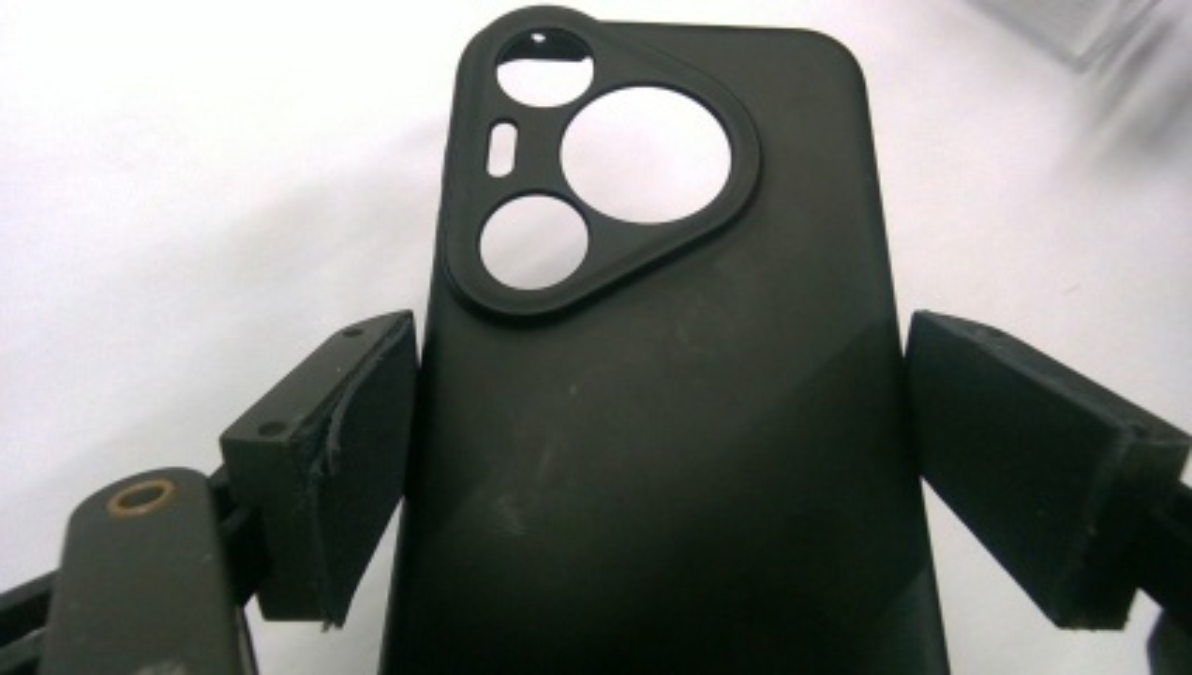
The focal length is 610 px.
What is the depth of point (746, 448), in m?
0.084
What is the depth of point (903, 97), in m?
0.250
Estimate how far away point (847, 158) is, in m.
0.098
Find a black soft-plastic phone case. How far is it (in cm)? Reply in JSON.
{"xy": [664, 524], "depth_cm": 8.1}
